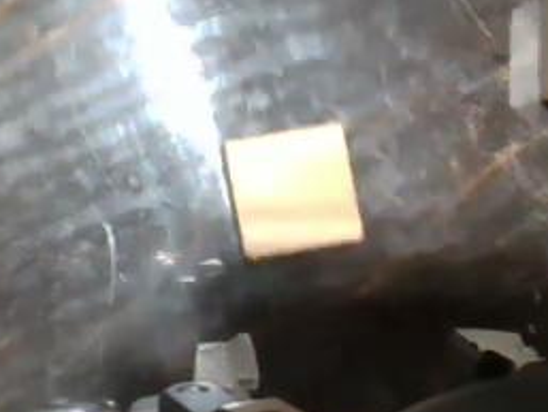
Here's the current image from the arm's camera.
- How far is point (389, 216) located from point (333, 105)? Give it in cm. Answer in a sentence.
- The distance separating point (389, 216) and point (333, 105) is roughly 3.2 cm.
- How far is point (429, 338) located from point (348, 173)? Give it in cm. Answer in a sentence.
- The distance separating point (429, 338) and point (348, 173) is roughly 4.8 cm.
- How far is point (235, 18) located from point (293, 141)? Give it in cm. Answer in a sentence.
- The distance separating point (235, 18) and point (293, 141) is roughly 3.6 cm.
- Tell me how far into the scene point (235, 18) sits, measured from the camera. Give it in cm. Answer in a sentence.
- By my estimate, point (235, 18) is 25.2 cm from the camera.
